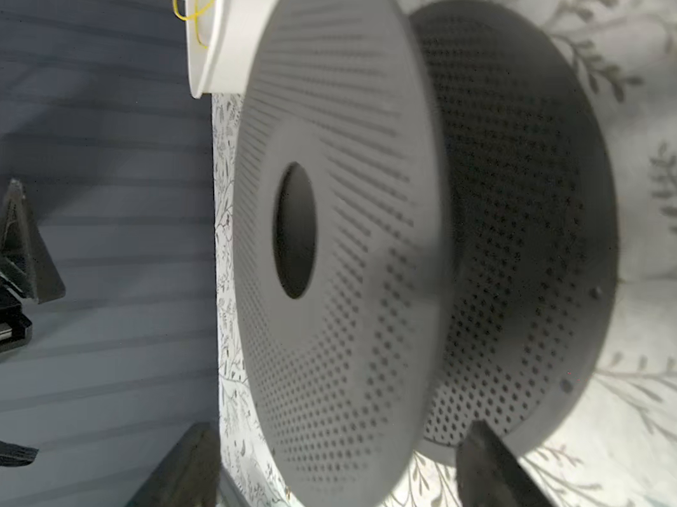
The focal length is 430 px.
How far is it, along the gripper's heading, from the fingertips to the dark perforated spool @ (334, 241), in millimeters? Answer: About 61 mm
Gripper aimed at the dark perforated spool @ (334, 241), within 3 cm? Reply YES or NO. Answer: YES
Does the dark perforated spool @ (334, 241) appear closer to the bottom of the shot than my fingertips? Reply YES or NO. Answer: NO
